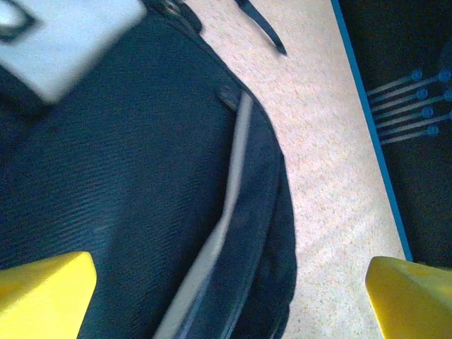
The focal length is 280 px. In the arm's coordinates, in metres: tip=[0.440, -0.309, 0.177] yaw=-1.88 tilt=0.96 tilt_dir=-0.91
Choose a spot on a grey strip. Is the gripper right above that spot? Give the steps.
Grey strip: pixel (203, 265)
Spot straight below the gripper: (141, 259)
Error right in the picture ≈ 0.040 m
Error up in the picture ≈ -0.004 m
Picture right, in the arm's axes = (cos(yaw), sin(yaw)) = (cos(-1.88), sin(-1.88)) = (-0.304, -0.953)
Picture up, in the arm's axes = (-sin(yaw), cos(yaw)) = (0.953, -0.304)
Move = error right · picture right + error up · picture up = 0.040 · (-0.304, -0.953) + (-0.004) · (0.953, -0.304) = (-0.016, -0.037) m
Target = tip + move = (0.440, -0.309) + (-0.016, -0.037) = (0.424, -0.346) m
Distance to move = √((-0.016)² + (-0.037)²) = 0.040 m
Lined up (within 0.02 m)? 0.040 ≥ 0.02, so no
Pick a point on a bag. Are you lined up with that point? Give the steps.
Bag: pixel (146, 166)
Spot straight below the gripper: (141, 259)
Error right in the picture ≈ -0.002 m
Error up in the picture ≈ 0.053 m
Picture right, in the arm's axes = (cos(yaw), sin(yaw)) = (cos(-1.88), sin(-1.88)) = (-0.304, -0.953)
Picture up, in the arm's axes = (-sin(yaw), cos(yaw)) = (0.953, -0.304)
Move = error right · picture right + error up · picture up = -0.002 · (-0.304, -0.953) + 0.053 · (0.953, -0.304) = (0.051, -0.014) m
Target = tip + move = (0.440, -0.309) + (0.051, -0.014) = (0.491, -0.323) m
Distance to move = √(0.051² + (-0.014)²) = 0.053 m
Lined up (within 0.02 m)? 0.053 ≥ 0.02, so no
